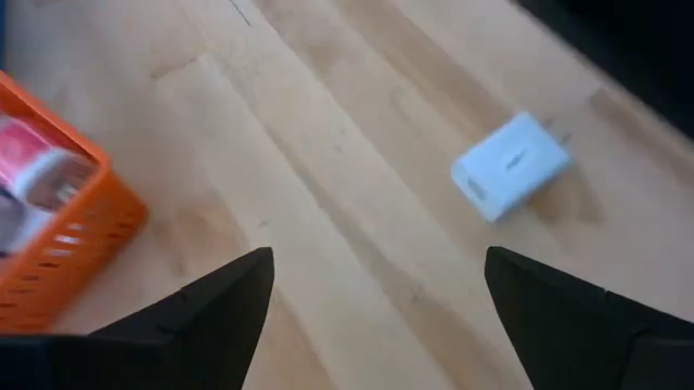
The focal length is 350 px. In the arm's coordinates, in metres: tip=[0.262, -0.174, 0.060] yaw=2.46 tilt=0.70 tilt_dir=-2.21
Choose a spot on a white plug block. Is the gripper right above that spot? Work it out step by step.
White plug block: pixel (518, 158)
Where the gripper would land: (376, 285)
Offset right in the picture ≈ 0.071 m
Offset up in the picture ≈ 0.056 m
Picture right, in the arm's axes = (cos(yaw), sin(yaw)) = (cos(2.46), sin(2.46)) = (-0.777, 0.630)
Picture up, in the arm's axes = (-sin(yaw), cos(yaw)) = (-0.630, -0.777)
Move = offset right * picture right + offset up * picture up = 0.071 * (-0.777, 0.630) + 0.056 * (-0.630, -0.777) = (-0.090, 0.001) m
New position = tip + move = (0.262, -0.174) + (-0.090, 0.001) = (0.172, -0.173) m
Distance to move = sqrt((-0.090)^2 + 0.001^2) = 0.090 m
Lined up (within 0.02 m)? 0.090 >= 0.02, so no
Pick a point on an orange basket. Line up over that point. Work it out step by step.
Orange basket: pixel (47, 274)
Where the gripper would land: (376, 285)
Offset right in the picture ≈ -0.146 m
Offset up in the picture ≈ 0.002 m
Picture right, in the arm's axes = (cos(yaw), sin(yaw)) = (cos(2.46), sin(2.46)) = (-0.777, 0.630)
Picture up, in the arm's axes = (-sin(yaw), cos(yaw)) = (-0.630, -0.777)
Move = offset right * picture right + offset up * picture up = -0.146 * (-0.777, 0.630) + 0.002 * (-0.630, -0.777) = (0.112, -0.094) m
New position = tip + move = (0.262, -0.174) + (0.112, -0.094) = (0.374, -0.268) m
Distance to move = sqrt(0.112^2 + (-0.094)^2) = 0.146 m
Lined up already (within 0.02 m)? 0.146 >= 0.02, so no
